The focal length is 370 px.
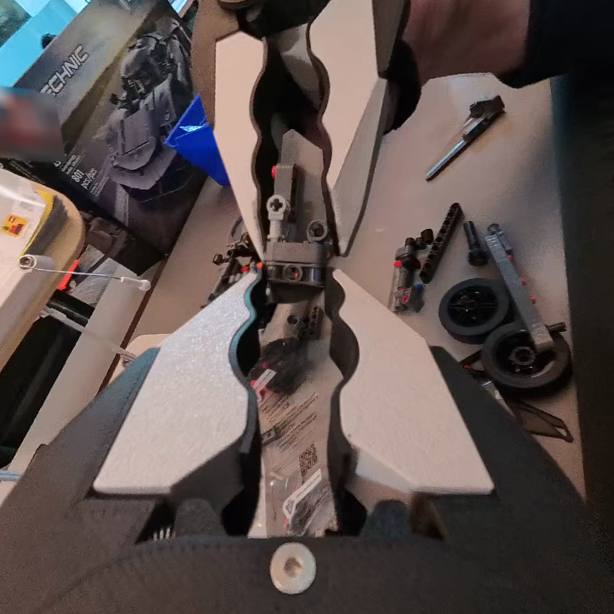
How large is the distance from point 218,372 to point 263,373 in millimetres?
207

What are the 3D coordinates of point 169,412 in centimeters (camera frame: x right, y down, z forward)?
(-2.8, 2.2, 7.5)

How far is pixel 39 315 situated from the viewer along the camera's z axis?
1.038ft

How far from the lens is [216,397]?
7.9cm

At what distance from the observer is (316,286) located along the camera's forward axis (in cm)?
13.7

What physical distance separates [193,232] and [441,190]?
0.38 m

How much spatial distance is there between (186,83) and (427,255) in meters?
0.56

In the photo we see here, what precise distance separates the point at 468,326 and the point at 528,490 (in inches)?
7.32

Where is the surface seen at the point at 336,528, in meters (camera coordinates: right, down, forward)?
(0.018, 0.138, 0.229)

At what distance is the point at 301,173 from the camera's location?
0.15 metres

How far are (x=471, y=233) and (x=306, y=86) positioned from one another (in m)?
0.16

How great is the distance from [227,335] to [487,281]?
200 mm

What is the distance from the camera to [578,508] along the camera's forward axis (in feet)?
0.20

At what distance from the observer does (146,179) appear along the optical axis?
0.56 m

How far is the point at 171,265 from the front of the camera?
55.7 cm

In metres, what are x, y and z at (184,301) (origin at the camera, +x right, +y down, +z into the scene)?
(-0.160, -0.007, 0.477)

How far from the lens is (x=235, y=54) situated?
159mm

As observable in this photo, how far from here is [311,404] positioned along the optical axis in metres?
0.28
